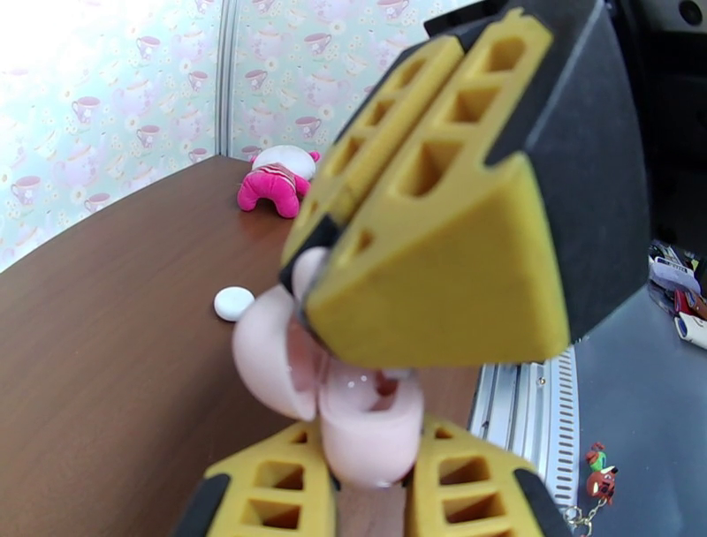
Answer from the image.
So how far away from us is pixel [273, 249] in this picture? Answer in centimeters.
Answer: Close to 54.4 cm.
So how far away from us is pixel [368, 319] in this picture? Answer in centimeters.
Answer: Close to 5.0 cm.
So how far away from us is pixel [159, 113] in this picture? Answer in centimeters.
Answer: Close to 69.8 cm.
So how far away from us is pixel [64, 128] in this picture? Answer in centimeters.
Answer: Close to 46.9 cm.
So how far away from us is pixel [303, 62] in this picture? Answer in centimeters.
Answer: Close to 77.4 cm.
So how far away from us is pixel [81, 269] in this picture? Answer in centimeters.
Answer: Close to 42.7 cm.
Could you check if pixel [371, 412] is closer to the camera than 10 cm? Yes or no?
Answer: yes
